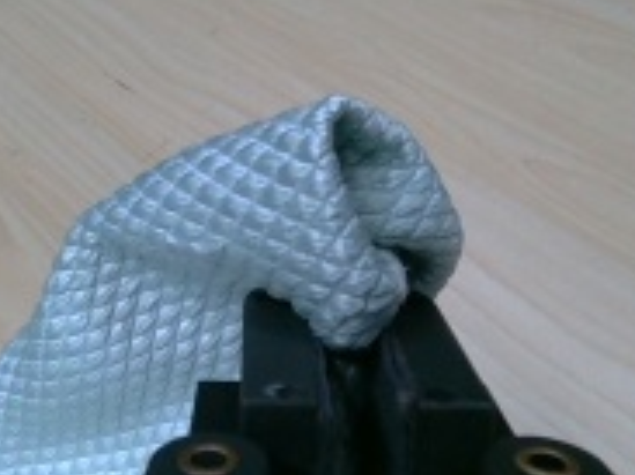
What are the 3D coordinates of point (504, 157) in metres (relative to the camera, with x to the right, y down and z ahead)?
(0.074, -0.031, 0.314)

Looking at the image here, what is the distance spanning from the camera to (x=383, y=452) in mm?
80

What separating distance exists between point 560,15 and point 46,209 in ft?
0.815

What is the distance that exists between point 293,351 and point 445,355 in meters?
0.017

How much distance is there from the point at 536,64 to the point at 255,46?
12.8 cm

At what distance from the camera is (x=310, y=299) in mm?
89

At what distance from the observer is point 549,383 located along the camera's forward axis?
0.253m

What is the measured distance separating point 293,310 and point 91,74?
304 millimetres

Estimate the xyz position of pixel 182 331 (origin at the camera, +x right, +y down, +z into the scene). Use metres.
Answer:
(-0.018, 0.012, 0.097)

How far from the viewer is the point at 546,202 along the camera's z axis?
0.298 metres

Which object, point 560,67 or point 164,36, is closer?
point 560,67

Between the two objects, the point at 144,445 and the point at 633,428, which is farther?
the point at 633,428

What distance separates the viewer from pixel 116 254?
9.7 cm

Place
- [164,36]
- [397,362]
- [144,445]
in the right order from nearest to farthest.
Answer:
[397,362]
[144,445]
[164,36]

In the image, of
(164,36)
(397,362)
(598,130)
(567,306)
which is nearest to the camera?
(397,362)

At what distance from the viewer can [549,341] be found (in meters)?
0.263

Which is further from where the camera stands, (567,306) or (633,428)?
(567,306)

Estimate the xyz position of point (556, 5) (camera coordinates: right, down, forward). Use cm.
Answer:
(11.1, -10.8, 36.9)

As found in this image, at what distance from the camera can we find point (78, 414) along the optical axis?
104 mm

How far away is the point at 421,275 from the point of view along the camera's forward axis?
102mm

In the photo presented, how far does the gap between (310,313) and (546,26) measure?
1.014 ft

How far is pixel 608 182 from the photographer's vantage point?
0.993 feet

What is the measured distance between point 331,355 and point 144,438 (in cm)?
3.1
